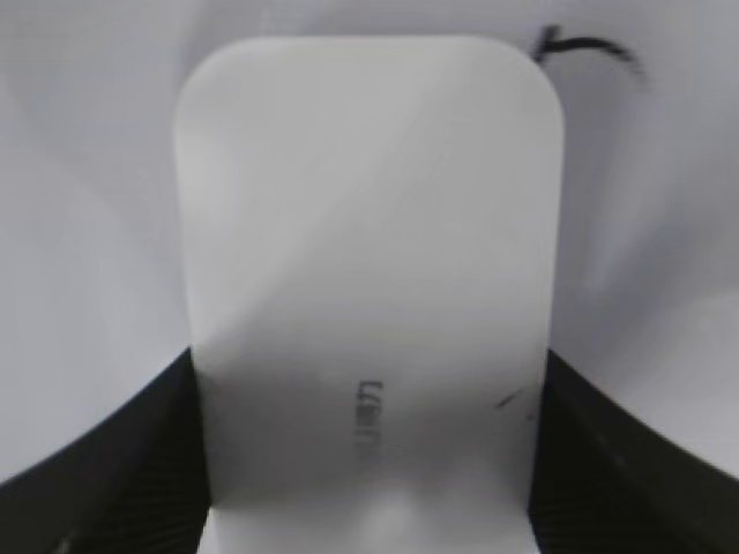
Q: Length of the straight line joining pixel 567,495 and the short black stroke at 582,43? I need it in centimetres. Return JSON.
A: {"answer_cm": 8.1}
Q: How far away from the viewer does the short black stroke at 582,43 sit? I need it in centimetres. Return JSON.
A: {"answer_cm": 10.9}
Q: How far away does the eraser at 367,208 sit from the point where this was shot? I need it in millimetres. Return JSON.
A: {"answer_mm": 94}
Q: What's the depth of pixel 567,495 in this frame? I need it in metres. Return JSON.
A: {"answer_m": 0.087}
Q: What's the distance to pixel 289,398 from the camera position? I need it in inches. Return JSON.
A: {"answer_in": 4.1}
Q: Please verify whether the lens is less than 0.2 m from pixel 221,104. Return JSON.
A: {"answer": true}
